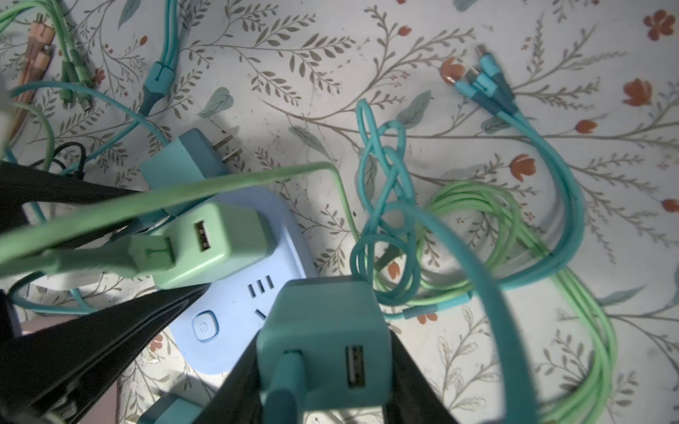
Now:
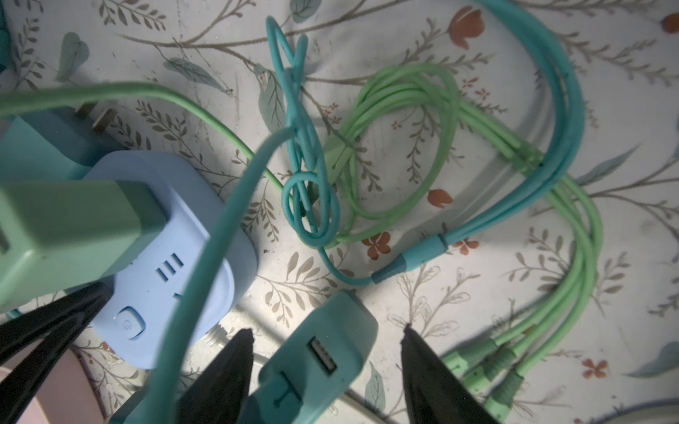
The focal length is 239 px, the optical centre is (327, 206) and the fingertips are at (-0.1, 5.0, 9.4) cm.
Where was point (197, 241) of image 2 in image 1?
[292, 270]
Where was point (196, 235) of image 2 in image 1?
[292, 265]
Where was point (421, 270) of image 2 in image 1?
[461, 343]
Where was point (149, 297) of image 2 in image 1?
[232, 307]
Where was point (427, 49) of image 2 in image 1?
[492, 173]
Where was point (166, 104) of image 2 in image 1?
[280, 156]
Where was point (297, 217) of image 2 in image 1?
[372, 272]
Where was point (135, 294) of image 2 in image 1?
[221, 301]
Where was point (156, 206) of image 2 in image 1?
[271, 236]
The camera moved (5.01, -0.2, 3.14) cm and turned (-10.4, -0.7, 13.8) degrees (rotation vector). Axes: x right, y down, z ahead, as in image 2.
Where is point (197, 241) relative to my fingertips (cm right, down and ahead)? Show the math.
In image 1: (292, 270)
Lens distortion: small
With the camera's turn undone = (292, 270) rotated by (10.4, 0.7, -13.8) degrees = (307, 231)
Parallax in x = 307 − 197 = 110 px
Pixels from centre = 307 − 327 = -20 px
Depth = (focal length × move right − pixels from centre × move ahead) ÷ parallax = (239 × 5.01 − (-20) × 3.14) ÷ 110 = (1197.39 − (-62.8)) ÷ 110 = 1260.19 ÷ 110 = 11.5 cm
Right of the camera = (x − centre x) × depth ÷ focal length = (197 − 327) × 11.5 ÷ 239 = -6.3 cm
Down from the camera = (y − centre y) × depth ÷ focal length = (241 − 206) × 11.5 ÷ 239 = 1.7 cm
Offset = (right, down, depth) − fingertips = (-6.3, 1.7, 11.5) − (-0.1, 5.0, 9.4) = (-6.2, -3.3, 2.1) cm
Between the fingers? no
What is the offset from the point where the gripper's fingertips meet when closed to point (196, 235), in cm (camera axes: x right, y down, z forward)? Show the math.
In image 1: (292, 265)
Lens distortion: small
With the camera's turn undone = (292, 265) rotated by (10.4, 0.7, -13.8) degrees = (305, 227)
Parallax in x = 305 − 196 = 109 px
Pixels from centre = 305 − 327 = -22 px
Depth = (focal length × move right − pixels from centre × move ahead) ÷ parallax = (239 × 5.01 − (-22) × 3.14) ÷ 109 = (1197.39 − (-69.08)) ÷ 109 = 1266.47 ÷ 109 = 11.6 cm
Right of the camera = (x − centre x) × depth ÷ focal length = (196 − 327) × 11.6 ÷ 239 = -6.4 cm
Down from the camera = (y − centre y) × depth ÷ focal length = (235 − 206) × 11.6 ÷ 239 = 1.4 cm
Offset = (right, down, depth) − fingertips = (-6.4, 1.4, 11.6) − (-0.1, 5.0, 9.4) = (-6.3, -3.6, 2.2) cm
Between the fingers? no
